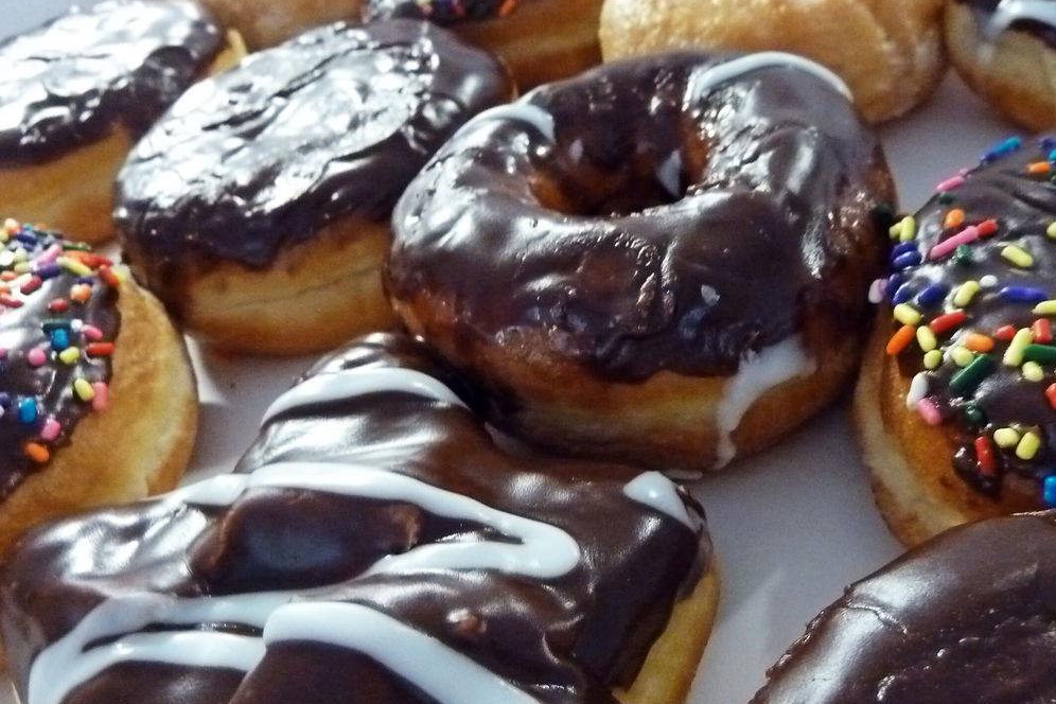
Input: Checking: how far is the donut at <649, 256> from my camera right now (meters)? A rough figure will do.
Output: 0.31 m
Input: the depth at point <969, 215> (meters)? A rough figure will do.
Output: 0.31 m
Input: Which is nearest the camera out of point <108, 534> and the white icing drizzle at <755, 65>?
Output: Point <108, 534>
Input: Measure the donut at <649, 256> to the white icing drizzle at <755, 65>, straight line. Answer in meters. A rough figure will do.
Output: 0.06 m
Input: Tell me the distance from the camera to point <335, 392>. Answer in meters. A rough figure will do.
Output: 0.32 m
Input: Tell me the distance from the camera to point <356, 534>. Answer in meters. A rough figure will do.
Output: 0.29 m
